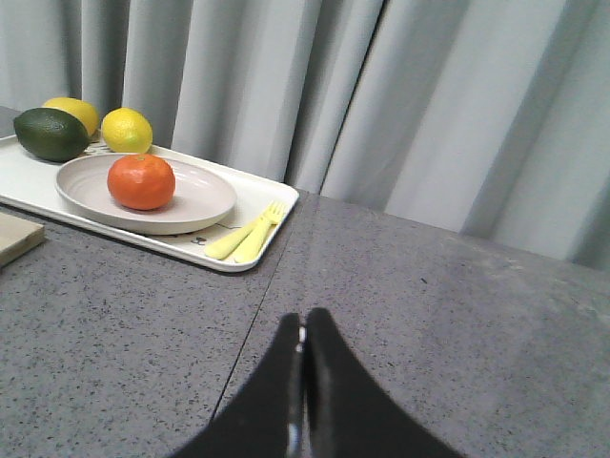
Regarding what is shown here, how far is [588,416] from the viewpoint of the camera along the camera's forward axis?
390mm

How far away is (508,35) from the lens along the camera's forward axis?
598mm

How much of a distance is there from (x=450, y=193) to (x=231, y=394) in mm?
481

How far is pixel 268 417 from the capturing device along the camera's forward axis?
2.80 inches

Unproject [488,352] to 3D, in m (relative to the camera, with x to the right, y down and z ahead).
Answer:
(0.170, 0.126, 0.443)

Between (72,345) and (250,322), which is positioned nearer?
(72,345)

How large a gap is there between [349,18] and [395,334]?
41.3cm

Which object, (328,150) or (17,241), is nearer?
(17,241)

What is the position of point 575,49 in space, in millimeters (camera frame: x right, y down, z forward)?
(347, -220, 611)

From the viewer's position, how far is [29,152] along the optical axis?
64.4cm

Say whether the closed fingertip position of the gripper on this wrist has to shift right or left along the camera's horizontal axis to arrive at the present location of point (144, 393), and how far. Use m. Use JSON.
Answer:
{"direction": "left", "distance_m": 0.109}

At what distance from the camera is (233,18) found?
649 mm

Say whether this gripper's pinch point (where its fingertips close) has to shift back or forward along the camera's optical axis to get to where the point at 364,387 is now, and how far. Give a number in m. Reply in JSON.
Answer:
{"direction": "back", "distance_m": 0.037}

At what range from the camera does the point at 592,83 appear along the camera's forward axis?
61.5 centimetres

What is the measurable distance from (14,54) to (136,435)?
0.67m

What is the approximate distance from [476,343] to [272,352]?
41.0 cm

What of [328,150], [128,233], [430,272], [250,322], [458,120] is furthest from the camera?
[328,150]

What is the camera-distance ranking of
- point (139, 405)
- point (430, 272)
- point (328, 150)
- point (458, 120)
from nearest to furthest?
point (139, 405), point (430, 272), point (458, 120), point (328, 150)

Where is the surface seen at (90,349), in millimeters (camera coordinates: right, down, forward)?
(-155, 93, 336)

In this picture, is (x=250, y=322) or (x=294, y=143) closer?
(x=250, y=322)

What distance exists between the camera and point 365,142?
679 millimetres

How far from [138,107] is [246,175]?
19.5 centimetres

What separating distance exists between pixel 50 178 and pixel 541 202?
0.67 m

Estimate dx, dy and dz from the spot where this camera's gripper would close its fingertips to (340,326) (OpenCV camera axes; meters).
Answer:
(0.029, 0.067, 0.312)

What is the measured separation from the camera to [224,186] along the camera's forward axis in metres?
0.65

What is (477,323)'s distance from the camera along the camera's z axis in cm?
48.6

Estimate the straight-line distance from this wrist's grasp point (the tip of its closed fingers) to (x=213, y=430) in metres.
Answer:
0.05
